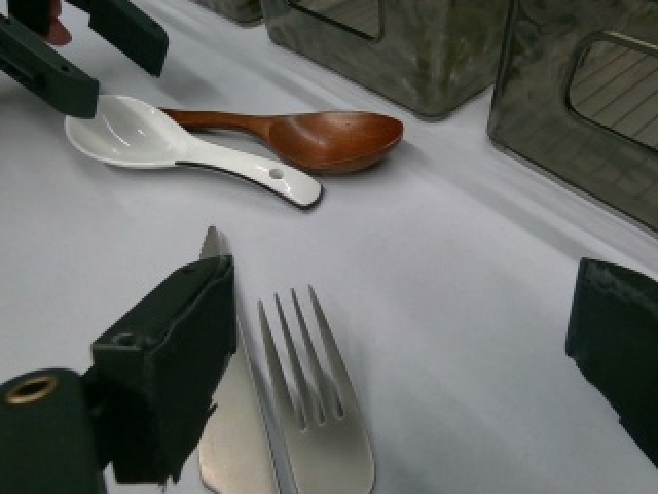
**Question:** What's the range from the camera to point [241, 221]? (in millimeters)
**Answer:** About 193 mm

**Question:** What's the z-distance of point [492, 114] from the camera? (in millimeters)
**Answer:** About 191 mm

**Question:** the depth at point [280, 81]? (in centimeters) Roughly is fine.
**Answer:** About 26 cm

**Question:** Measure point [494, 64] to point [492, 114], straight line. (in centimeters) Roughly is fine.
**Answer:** About 5 cm

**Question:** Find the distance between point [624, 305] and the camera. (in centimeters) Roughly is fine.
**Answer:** About 7 cm

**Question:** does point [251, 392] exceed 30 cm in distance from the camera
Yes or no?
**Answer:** No

